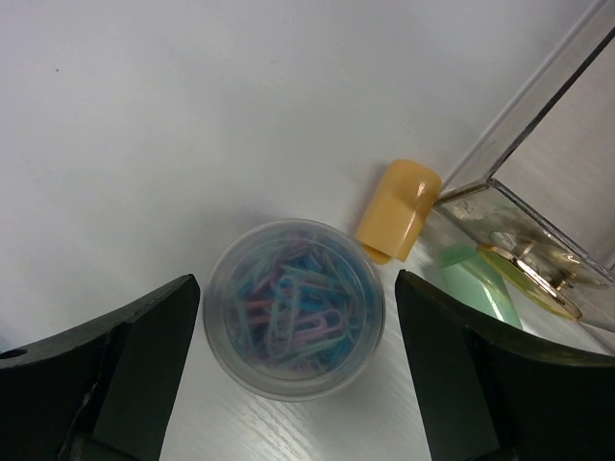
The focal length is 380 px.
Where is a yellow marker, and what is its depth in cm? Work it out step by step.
Position in the image: (408, 187)
Edge pixels: (372, 201), (422, 226)
Size in pixels = √((422 - 372)² + (226 - 201)²) = 56 px
Real size ≈ 2.3 cm
Distance = focal length × real size / size in pixels = 380 × 2.3 / 56 = 15.6 cm
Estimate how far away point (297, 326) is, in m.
0.133
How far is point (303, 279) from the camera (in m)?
0.134
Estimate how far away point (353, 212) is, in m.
0.174
